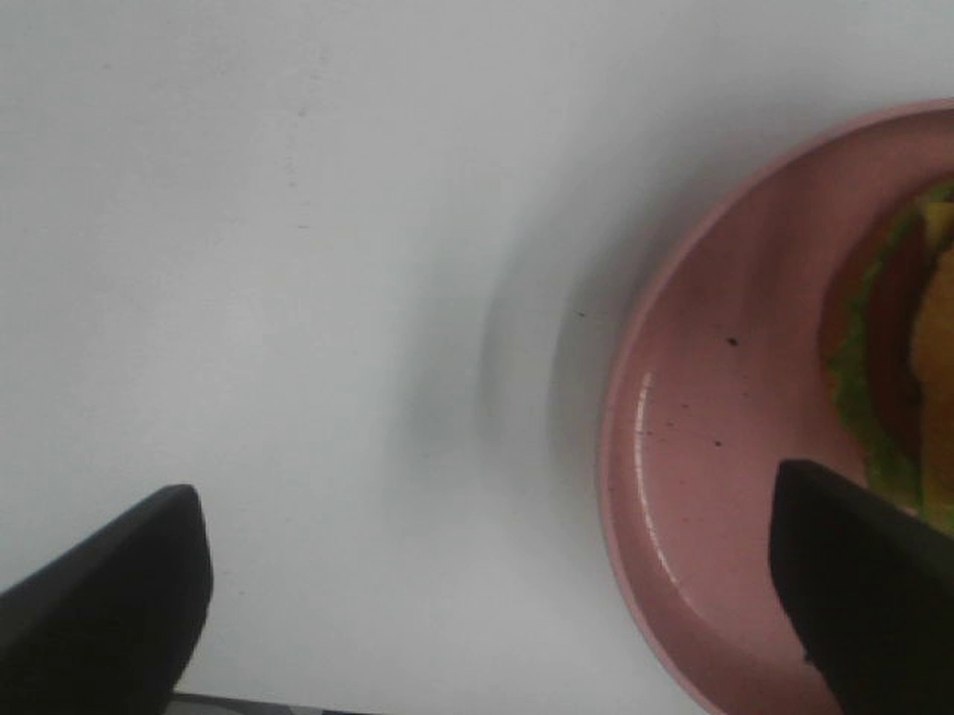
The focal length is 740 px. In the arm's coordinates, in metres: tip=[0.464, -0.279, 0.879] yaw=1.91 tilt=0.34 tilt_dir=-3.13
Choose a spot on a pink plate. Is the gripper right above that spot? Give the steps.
Pink plate: pixel (717, 391)
Spot straight below the gripper: (431, 419)
Offset right in the picture ≈ 0.086 m
Offset up in the picture ≈ 0.008 m
Picture right, in the arm's axes = (cos(yaw), sin(yaw)) = (cos(1.91), sin(1.91)) = (-0.333, 0.943)
Picture up, in the arm's axes = (-sin(yaw), cos(yaw)) = (-0.943, -0.333)
Move = offset right × picture right + offset up × picture up = 0.086 × (-0.333, 0.943) + 0.008 × (-0.943, -0.333) = (-0.036, 0.078) m
Goal = tip + move = (0.464, -0.279) + (-0.036, 0.078) = (0.428, -0.201) m
Length of the move = √((-0.036)² + 0.078²) = 0.086 m
Lined up (within 0.02 m)? 0.086 ≥ 0.02, so no
